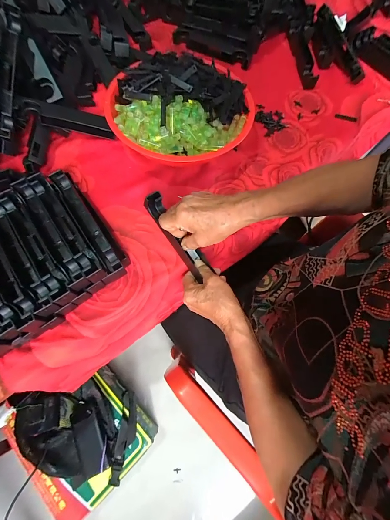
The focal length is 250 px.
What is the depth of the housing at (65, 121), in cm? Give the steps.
Edges: (17, 110), (111, 130)
Actual span ≈ 17.1 cm
Apparent span = √((111 − 17)² + (130 − 110)²) = 96 px
Depth = focal length × actual span ÷ apparent span = 250 × 17.1 ÷ 96 = 44.5 cm
